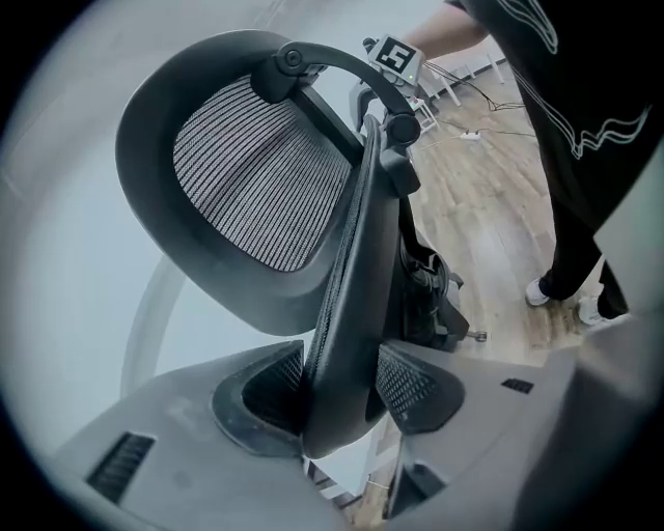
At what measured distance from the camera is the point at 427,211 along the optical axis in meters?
1.262

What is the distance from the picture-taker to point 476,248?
2.630ft

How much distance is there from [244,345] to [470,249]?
5.106ft

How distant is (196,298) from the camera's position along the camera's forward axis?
706 millimetres

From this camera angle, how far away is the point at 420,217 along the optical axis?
131.8 cm

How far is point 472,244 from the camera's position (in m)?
0.834

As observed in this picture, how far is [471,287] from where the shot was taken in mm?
772

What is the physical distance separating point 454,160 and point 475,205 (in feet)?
2.101

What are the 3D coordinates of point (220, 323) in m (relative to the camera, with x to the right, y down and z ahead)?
(-0.656, 0.337, 0.763)

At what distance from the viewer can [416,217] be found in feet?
4.479

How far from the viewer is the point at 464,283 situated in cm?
81.9

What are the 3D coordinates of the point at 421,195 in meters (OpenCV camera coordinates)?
(0.891, -0.707, 1.391)

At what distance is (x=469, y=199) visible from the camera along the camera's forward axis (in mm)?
916

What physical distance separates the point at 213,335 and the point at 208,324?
2.81 inches

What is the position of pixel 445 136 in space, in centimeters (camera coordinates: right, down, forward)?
(129.9, -149.9, 127.7)
